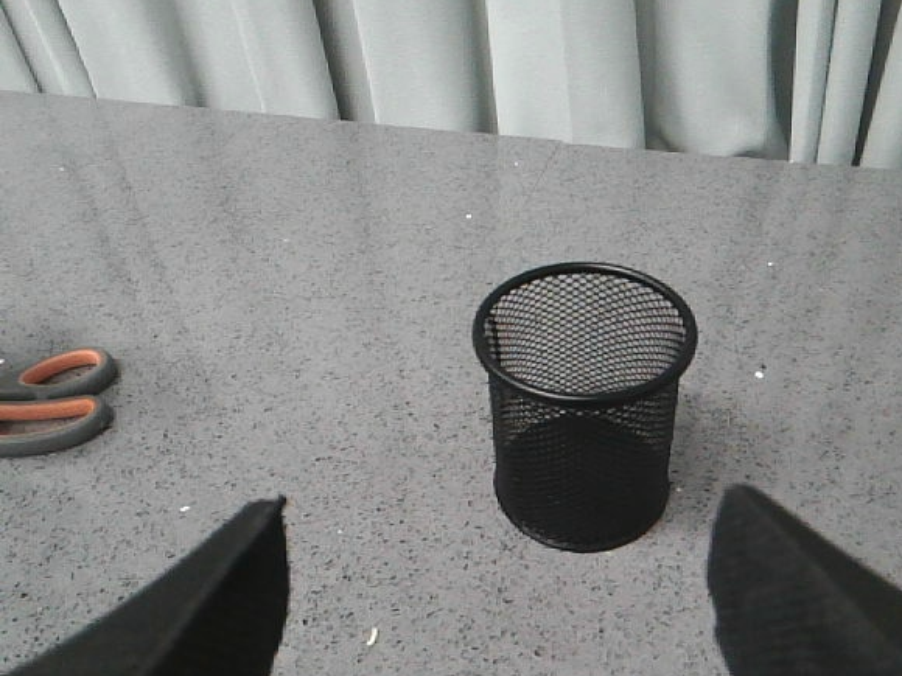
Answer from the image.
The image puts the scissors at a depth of 0.411 metres.
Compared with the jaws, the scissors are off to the left.
